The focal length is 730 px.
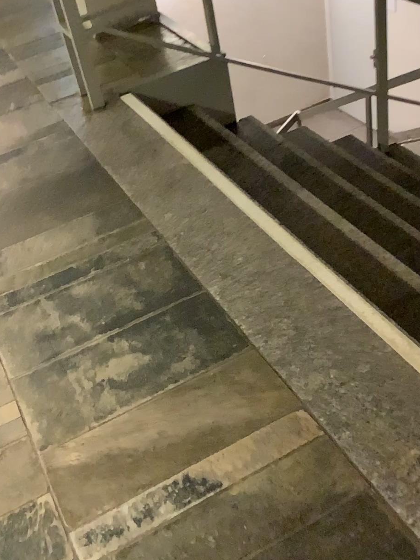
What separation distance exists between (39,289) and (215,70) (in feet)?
5.70

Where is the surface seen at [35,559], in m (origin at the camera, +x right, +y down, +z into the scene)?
(-0.35, 0.56, 1.50)

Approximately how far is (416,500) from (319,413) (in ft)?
0.94

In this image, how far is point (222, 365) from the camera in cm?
183

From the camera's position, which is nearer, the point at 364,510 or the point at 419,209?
the point at 364,510

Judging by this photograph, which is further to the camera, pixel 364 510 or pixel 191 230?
pixel 191 230

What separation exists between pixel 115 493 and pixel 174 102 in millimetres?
2137

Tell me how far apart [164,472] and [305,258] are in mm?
779

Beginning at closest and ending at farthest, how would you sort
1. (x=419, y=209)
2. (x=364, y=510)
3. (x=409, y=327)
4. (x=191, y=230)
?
(x=364, y=510), (x=409, y=327), (x=191, y=230), (x=419, y=209)

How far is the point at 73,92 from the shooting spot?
3.25 metres

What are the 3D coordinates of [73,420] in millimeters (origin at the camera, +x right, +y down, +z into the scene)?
(-325, 336, 1770)

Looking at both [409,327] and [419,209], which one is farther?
[419,209]

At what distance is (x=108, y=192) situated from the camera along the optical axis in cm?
256

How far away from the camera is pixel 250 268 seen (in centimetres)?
210

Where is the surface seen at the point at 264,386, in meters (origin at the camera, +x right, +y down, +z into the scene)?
(0.13, 0.25, 1.75)

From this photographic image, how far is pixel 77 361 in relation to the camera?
1924 mm

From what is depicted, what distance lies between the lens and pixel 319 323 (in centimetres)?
189

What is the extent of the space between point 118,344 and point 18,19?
118 inches

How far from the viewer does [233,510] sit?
1514 mm

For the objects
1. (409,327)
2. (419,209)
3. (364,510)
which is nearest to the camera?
(364,510)

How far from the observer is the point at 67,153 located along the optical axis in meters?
2.83

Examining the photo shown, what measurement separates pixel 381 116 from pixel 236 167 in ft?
4.37

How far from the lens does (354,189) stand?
2971 millimetres
